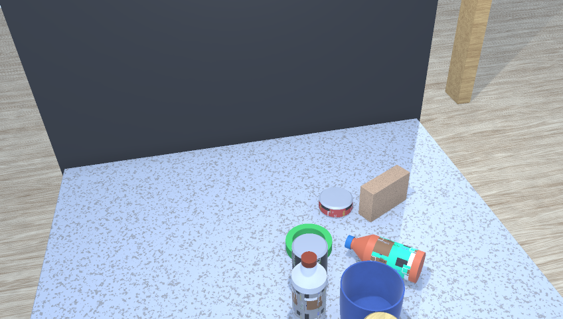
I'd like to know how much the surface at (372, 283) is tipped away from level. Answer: 88°
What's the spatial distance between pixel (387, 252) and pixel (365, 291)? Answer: 0.09 m
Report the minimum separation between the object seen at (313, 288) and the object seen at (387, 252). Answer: 0.13 m
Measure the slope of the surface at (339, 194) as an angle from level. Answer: 0°
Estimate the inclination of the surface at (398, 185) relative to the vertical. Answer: 0°
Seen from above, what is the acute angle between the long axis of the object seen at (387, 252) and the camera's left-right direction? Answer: 29°
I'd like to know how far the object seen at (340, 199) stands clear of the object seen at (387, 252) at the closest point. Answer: 0.10 m
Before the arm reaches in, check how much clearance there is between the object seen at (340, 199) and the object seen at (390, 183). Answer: 0.02 m
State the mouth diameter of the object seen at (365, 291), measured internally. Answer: 0.11 m
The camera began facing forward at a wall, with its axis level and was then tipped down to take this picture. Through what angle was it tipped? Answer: 36°
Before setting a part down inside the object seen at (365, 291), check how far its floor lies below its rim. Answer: 0.09 m
